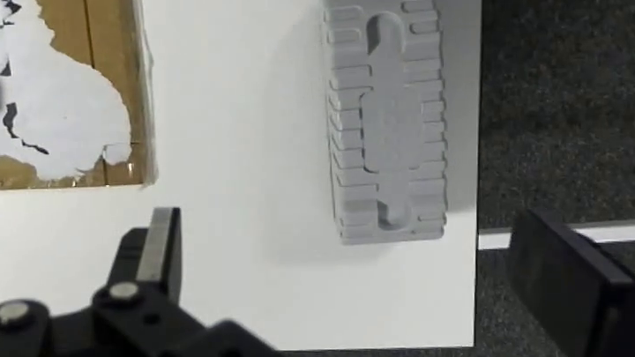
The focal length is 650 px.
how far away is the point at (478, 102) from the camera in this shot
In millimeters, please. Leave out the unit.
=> 379
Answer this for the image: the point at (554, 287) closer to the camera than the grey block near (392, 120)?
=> yes
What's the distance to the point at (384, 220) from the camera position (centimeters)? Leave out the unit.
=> 35.5
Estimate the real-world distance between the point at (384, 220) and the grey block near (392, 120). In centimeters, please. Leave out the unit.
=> 5.9
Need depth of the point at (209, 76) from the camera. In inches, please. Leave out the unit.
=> 14.6
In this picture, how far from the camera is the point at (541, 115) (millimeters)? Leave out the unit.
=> 1254
